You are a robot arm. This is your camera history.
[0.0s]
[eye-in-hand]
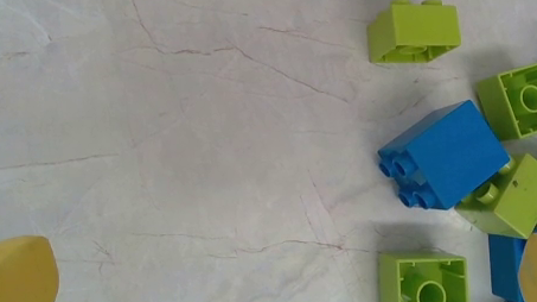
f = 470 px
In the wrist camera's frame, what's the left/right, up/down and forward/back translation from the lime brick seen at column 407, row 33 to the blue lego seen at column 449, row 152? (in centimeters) right: 1.6, down: 5.1, back: 0.8
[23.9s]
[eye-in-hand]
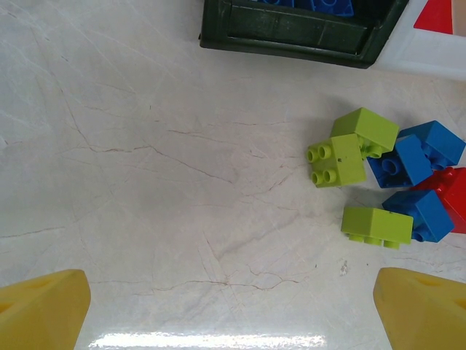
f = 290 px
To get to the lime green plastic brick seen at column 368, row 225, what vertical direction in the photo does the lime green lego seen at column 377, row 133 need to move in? down
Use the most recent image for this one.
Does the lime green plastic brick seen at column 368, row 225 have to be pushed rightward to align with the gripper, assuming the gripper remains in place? no
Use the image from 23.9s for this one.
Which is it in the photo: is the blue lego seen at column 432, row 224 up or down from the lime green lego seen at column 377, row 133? down
